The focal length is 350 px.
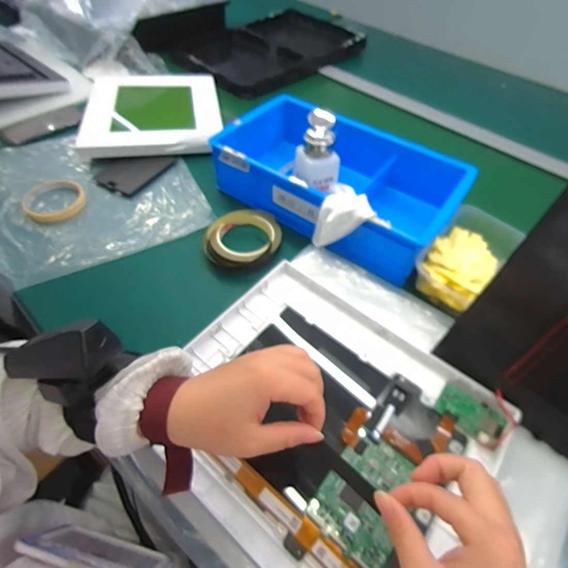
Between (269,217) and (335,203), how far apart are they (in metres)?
0.129

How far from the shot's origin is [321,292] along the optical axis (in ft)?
1.430

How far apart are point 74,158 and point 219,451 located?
599 mm

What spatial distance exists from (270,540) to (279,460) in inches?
4.74

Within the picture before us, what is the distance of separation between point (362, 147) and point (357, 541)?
47.7 centimetres

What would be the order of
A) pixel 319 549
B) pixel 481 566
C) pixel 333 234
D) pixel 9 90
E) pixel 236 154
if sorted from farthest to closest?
pixel 9 90
pixel 236 154
pixel 333 234
pixel 319 549
pixel 481 566

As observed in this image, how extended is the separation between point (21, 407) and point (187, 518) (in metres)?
0.162

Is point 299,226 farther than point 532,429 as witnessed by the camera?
Yes

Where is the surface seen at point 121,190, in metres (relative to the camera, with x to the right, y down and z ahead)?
(-0.263, -0.151, 0.569)

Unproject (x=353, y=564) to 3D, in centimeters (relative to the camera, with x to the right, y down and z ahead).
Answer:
(5.4, 21.8, 27.2)

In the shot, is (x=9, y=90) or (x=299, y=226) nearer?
(x=299, y=226)

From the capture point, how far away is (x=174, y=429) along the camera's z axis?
0.224 m

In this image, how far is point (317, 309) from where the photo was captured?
1.390 ft

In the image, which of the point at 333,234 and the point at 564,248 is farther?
the point at 333,234

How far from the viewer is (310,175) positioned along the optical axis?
466 millimetres

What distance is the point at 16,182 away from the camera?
1.945ft

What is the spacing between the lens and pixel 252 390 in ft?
0.729

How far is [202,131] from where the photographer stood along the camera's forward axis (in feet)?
2.139

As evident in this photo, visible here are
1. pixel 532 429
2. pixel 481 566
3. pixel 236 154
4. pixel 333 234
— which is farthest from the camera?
pixel 236 154

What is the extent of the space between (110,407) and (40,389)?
6.0cm

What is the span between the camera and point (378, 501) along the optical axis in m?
0.220

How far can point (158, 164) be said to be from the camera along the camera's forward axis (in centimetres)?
60.3

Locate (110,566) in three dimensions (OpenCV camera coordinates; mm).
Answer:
(-117, 191, 238)
